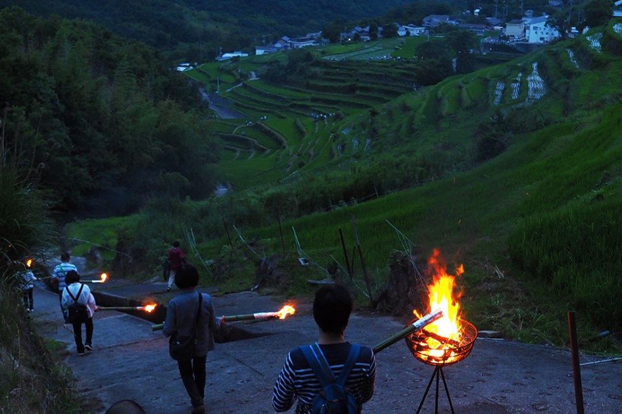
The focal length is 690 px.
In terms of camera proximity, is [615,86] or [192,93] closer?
[615,86]

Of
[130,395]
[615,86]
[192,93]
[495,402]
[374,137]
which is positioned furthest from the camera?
[192,93]

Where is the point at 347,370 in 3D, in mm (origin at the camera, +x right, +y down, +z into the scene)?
(164, 728, 3090)

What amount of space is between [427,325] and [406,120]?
36.8 metres

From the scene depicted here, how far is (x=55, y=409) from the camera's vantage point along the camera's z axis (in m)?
5.57

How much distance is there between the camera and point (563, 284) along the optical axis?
7.45m

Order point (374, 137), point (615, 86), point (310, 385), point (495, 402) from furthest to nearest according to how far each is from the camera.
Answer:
point (374, 137) → point (615, 86) → point (495, 402) → point (310, 385)

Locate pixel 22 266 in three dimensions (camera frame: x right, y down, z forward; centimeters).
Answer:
(-270, 55, 649)

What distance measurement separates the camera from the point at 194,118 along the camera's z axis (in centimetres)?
4940

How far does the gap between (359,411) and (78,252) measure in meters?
26.6

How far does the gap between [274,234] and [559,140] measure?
7.37m

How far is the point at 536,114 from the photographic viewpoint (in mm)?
24666

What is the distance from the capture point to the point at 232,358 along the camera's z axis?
7937 mm

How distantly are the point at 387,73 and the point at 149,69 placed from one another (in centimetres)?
2211

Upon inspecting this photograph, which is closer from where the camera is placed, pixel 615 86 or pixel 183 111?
pixel 615 86

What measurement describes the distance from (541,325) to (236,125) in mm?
65415

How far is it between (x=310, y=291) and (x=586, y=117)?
442 inches

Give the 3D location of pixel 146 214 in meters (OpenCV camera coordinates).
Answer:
(-6.04, 0.27, 25.50)

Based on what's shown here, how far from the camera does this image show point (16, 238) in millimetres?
6473

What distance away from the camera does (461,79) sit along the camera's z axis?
154ft

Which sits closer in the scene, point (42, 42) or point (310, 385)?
point (310, 385)

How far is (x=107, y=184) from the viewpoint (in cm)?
3924

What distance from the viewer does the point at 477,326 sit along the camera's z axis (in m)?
7.51
